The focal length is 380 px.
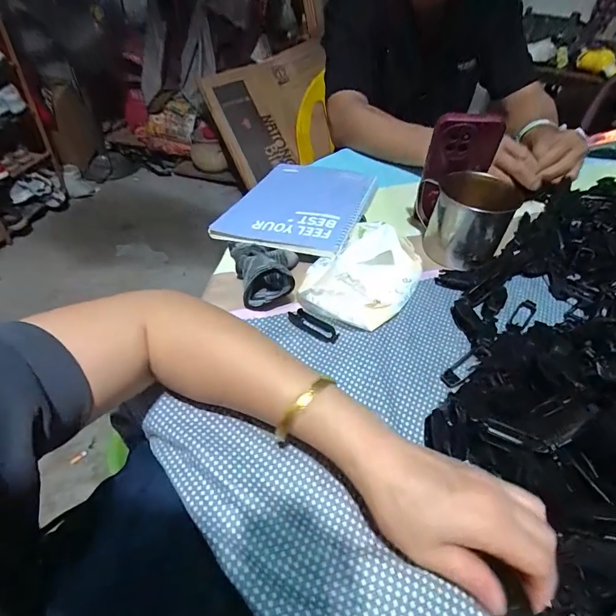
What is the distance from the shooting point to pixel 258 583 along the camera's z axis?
232mm

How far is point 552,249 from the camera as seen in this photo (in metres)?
0.49

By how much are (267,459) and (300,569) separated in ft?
0.25

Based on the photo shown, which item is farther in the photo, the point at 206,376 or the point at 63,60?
the point at 63,60

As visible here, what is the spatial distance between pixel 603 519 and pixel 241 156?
8.993ft

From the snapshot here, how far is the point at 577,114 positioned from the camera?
1816 millimetres

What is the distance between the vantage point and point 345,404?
25.8 centimetres

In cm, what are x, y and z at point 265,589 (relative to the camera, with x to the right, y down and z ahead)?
(-2.6, 17.0, 22.9)

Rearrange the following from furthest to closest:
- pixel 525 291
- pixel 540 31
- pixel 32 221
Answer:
pixel 32 221, pixel 540 31, pixel 525 291

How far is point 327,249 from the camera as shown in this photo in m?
0.46

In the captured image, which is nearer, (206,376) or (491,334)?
(206,376)

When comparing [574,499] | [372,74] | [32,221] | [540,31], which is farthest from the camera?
[32,221]

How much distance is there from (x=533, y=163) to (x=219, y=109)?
2321 millimetres

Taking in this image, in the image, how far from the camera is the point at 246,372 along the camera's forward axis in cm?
29.0

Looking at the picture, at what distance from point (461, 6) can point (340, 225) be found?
63.9 centimetres

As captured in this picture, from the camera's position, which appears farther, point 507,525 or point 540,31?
point 540,31

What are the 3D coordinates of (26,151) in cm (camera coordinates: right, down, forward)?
(-152.3, -84.9, 206.1)

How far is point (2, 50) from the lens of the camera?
177.5 centimetres

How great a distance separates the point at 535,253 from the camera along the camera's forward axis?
49.4 centimetres

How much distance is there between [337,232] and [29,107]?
8.079ft

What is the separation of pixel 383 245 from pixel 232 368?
9.38 inches

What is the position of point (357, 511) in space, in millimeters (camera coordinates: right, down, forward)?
(36, 146, 273)

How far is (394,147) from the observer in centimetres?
104.1
